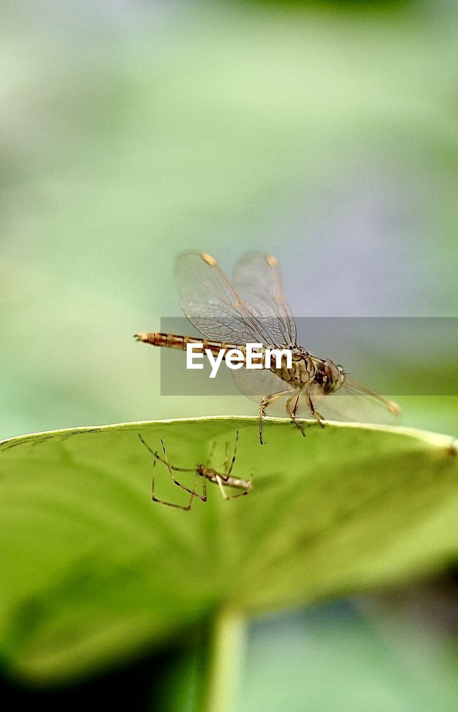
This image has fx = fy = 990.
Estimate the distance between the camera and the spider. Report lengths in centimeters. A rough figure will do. 14 centimeters
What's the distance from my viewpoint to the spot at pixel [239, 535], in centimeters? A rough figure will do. 14 centimeters
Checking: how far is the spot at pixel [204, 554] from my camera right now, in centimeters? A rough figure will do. 14 centimeters
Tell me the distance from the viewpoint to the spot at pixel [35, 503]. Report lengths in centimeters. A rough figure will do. 14 centimeters
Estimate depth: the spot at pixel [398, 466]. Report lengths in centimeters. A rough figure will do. 13 centimeters
